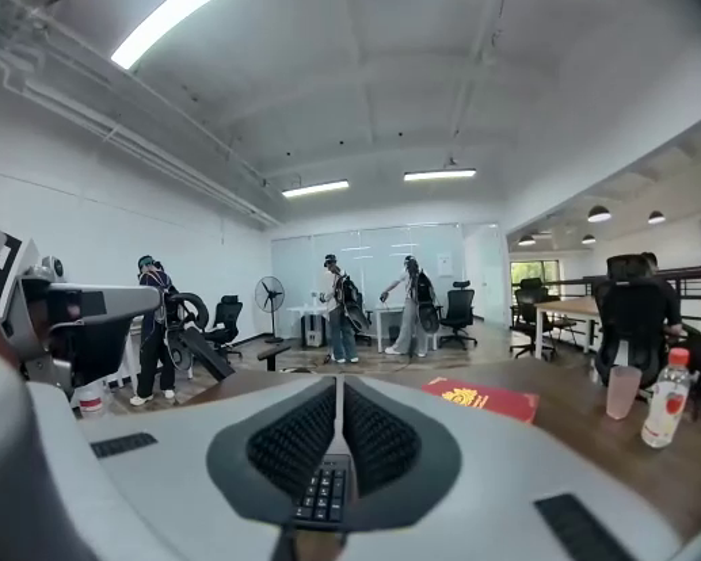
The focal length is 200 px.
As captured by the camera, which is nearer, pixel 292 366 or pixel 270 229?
pixel 292 366

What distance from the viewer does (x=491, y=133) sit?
2743mm

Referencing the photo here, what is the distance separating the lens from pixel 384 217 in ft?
13.873

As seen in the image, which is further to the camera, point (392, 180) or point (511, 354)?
point (392, 180)

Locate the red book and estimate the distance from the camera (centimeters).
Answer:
(483, 399), 37.6 centimeters

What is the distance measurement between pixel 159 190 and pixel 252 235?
217.9 cm

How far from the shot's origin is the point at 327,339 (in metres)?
3.918

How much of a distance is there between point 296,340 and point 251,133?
12.847ft

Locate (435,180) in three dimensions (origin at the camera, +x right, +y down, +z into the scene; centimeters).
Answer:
(185.9, -214.4, 402.2)

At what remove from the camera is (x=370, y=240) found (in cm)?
428.3

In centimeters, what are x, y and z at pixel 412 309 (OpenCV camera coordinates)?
(90.2, 42.2, 290.1)

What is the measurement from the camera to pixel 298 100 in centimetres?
226.8

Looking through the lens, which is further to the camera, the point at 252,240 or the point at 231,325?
the point at 252,240

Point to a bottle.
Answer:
(669, 416)

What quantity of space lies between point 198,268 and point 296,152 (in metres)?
2.727

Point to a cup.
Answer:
[620, 390]

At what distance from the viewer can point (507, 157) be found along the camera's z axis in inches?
122.43

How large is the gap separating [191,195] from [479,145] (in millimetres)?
5066

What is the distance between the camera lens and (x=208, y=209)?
310.8cm

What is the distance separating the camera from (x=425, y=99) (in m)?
2.283
